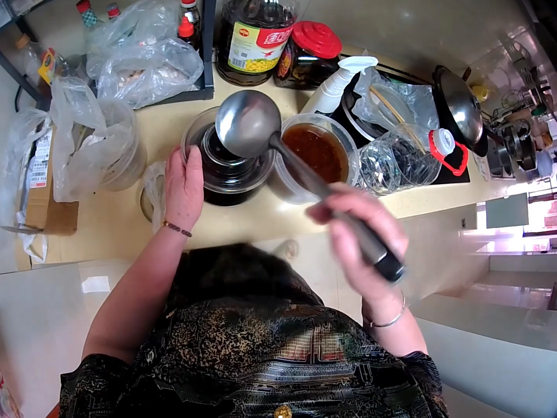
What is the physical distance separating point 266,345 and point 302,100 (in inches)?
23.38

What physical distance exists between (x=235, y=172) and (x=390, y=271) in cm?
27.0

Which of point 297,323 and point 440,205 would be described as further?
point 440,205

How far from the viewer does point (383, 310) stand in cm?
23.6

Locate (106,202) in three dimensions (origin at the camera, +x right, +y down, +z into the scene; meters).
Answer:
(-0.387, -0.018, 0.438)

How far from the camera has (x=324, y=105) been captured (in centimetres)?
51.4

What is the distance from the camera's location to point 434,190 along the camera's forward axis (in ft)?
2.463

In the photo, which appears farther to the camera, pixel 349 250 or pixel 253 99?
pixel 253 99

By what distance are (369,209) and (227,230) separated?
0.380 m

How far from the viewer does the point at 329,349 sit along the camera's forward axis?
208 millimetres

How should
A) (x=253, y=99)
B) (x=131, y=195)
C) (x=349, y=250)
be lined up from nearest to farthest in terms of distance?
(x=349, y=250) → (x=253, y=99) → (x=131, y=195)

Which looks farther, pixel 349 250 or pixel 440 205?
pixel 440 205

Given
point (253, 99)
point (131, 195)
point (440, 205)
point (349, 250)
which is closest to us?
point (349, 250)

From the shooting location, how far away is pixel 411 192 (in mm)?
703

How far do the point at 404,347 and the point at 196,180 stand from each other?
0.373 metres

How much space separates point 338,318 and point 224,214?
34.4 cm

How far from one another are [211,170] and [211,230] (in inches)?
7.28

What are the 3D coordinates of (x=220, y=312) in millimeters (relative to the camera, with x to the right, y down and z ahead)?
(-58, 107, 225)

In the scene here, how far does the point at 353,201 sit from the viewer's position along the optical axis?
18.8 cm

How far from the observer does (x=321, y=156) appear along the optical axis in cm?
48.6

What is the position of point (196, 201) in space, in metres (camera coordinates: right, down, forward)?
(-0.110, -0.011, 0.309)

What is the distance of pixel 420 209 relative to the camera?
69.4cm

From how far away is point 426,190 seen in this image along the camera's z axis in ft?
2.406
